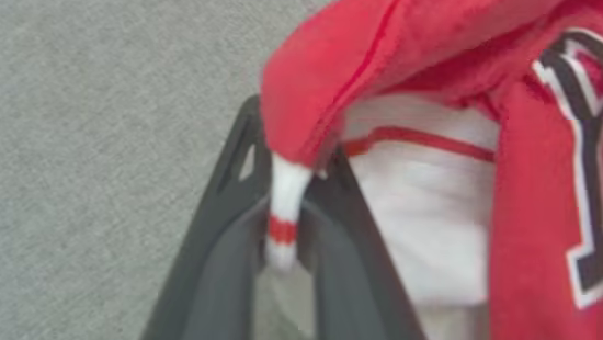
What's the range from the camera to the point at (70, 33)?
220 mm from the camera.

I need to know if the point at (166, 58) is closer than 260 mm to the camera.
yes

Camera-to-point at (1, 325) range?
197 mm from the camera.

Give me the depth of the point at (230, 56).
The point at (230, 56) sits about 203 mm away.

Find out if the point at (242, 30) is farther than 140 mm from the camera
yes

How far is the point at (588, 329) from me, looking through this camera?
The point at (588, 329) sits about 128 mm away.

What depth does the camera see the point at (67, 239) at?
Looks like 199 mm.

